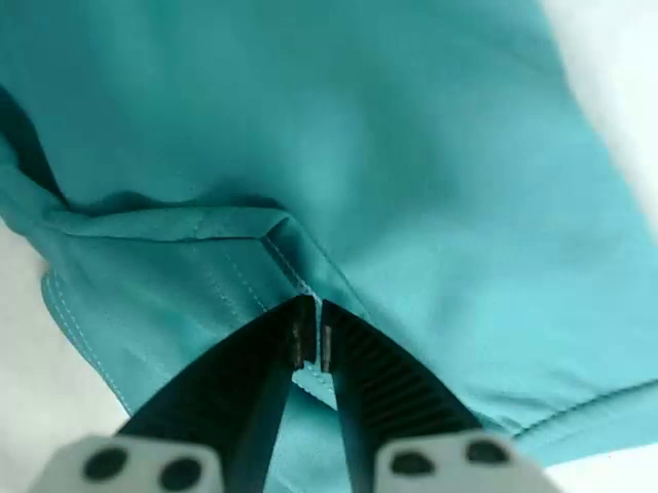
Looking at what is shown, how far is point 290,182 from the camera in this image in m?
0.126

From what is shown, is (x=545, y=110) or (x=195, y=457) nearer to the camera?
(x=195, y=457)

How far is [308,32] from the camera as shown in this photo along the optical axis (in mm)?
107

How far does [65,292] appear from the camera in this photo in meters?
0.150

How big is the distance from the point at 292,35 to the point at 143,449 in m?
0.090

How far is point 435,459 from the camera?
7.4 centimetres

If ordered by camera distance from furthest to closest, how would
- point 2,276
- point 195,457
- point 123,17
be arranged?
point 2,276 → point 123,17 → point 195,457

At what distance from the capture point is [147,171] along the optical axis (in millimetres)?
130

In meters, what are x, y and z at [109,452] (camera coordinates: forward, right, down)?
(0.073, -0.036, 0.032)

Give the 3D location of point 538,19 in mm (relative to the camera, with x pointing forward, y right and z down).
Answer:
(103, 44, -51)

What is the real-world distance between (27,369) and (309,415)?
10.9cm

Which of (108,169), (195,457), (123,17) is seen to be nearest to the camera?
(195,457)

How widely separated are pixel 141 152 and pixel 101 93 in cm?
1.7

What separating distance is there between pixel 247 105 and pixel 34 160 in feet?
0.216

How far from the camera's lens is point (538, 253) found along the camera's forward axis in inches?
4.99

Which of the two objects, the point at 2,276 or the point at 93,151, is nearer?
the point at 93,151

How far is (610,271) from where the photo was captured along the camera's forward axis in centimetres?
12.7

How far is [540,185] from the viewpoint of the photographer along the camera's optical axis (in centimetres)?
11.9

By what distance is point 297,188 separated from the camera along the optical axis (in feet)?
0.416

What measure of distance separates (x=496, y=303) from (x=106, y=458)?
104 millimetres

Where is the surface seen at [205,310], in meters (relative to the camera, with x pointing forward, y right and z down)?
(0.141, -0.041, 0.019)

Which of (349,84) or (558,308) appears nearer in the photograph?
(349,84)

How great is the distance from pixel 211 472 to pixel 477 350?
9.4cm
